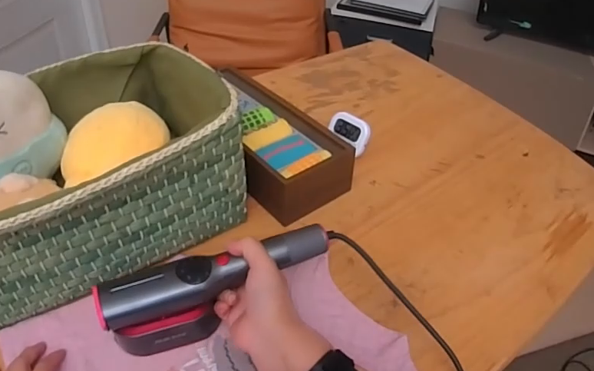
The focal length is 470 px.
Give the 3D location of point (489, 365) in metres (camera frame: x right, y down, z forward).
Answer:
(0.218, 0.200, 0.469)

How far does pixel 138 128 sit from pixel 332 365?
1.292 feet

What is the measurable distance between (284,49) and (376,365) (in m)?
1.348

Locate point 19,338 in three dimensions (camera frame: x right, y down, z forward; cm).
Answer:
(-30.7, 17.7, 44.6)

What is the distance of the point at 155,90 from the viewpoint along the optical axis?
0.695m

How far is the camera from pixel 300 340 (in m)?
0.402

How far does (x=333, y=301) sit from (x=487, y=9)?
153.3cm

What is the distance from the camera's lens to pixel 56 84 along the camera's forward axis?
60.4cm

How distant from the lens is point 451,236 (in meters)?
0.603

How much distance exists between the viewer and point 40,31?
5.230 feet

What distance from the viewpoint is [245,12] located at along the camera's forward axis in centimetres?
154.6

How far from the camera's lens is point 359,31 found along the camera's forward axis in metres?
1.630

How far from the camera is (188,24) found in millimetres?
1558

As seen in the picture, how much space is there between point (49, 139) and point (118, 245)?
0.202m

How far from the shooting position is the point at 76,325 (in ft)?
1.555

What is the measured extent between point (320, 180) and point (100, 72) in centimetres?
35.4

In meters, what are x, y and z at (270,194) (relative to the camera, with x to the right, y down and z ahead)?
(-0.032, 0.011, 0.580)
